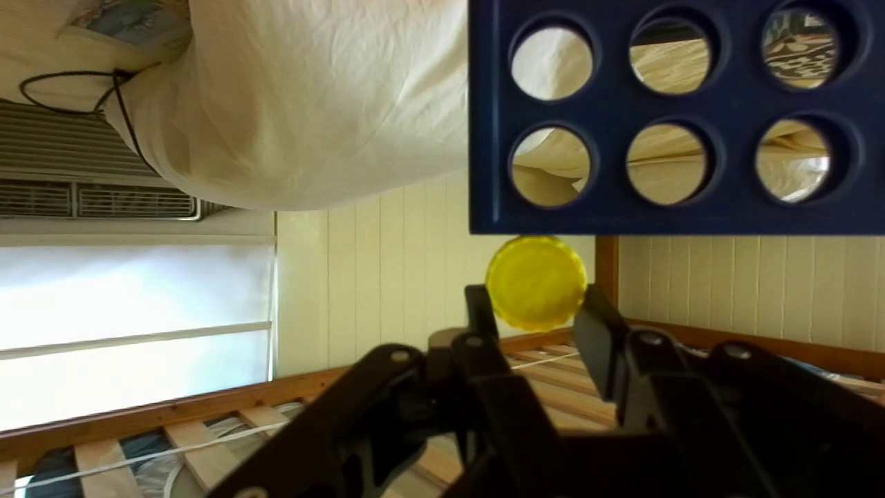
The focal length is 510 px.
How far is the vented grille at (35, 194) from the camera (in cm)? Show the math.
Actual size ≈ 6.2 cm
Edge pixels: (35, 182), (35, 216)
Apparent size = 216 − 182 = 34 px
Depth = focal length × actual size / apparent size = 510 × 6.2 / 34 = 93.0 cm
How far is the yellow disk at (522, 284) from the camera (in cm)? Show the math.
Actual size ≈ 3.2 cm
Edge pixels: (485, 284), (586, 284)
Apparent size = 586 − 485 = 101 px
Depth = focal length × actual size / apparent size = 510 × 3.2 / 101 = 16.2 cm
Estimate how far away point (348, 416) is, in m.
0.098
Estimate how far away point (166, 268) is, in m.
1.047
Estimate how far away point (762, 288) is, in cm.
164.8
